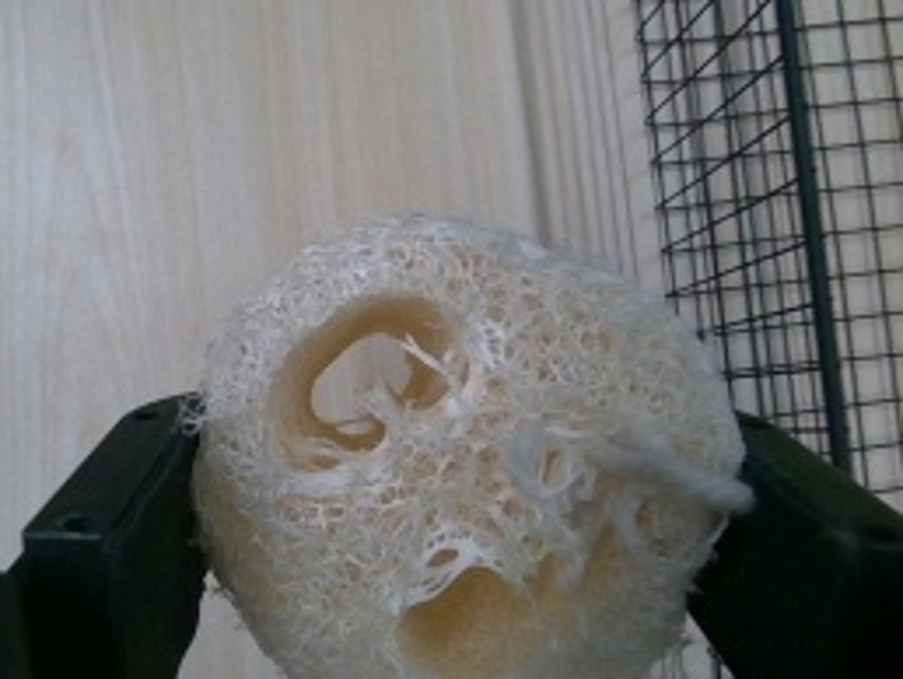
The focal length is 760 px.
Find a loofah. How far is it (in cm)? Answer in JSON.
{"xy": [470, 491], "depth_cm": 7.1}
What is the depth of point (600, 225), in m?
0.231
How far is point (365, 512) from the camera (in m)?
0.072
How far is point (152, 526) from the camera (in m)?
0.072
